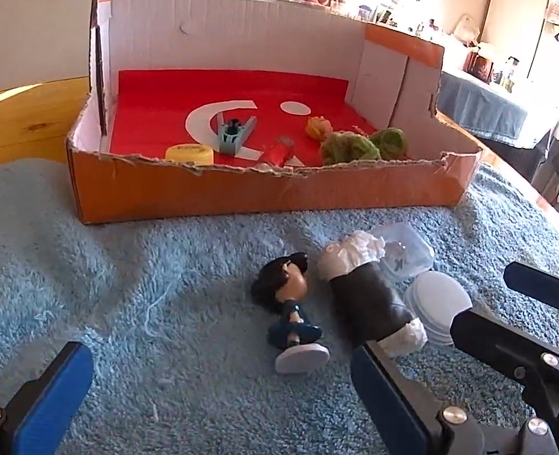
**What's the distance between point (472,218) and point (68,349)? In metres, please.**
0.275 metres

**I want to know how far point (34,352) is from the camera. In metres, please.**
0.097 metres

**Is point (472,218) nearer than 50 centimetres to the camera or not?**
yes

